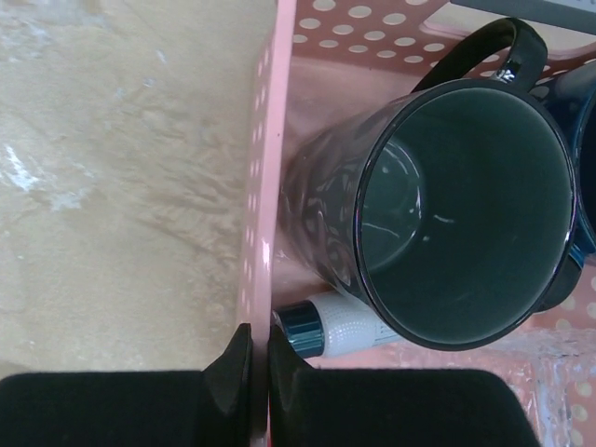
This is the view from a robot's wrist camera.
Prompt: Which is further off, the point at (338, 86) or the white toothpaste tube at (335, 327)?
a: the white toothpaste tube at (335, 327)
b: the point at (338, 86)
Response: b

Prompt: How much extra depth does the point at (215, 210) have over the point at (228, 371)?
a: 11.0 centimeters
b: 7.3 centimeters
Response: a

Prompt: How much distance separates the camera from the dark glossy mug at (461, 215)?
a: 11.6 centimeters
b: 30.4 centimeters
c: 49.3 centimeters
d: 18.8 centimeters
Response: d

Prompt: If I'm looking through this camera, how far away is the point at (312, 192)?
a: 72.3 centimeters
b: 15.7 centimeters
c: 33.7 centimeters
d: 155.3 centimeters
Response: b

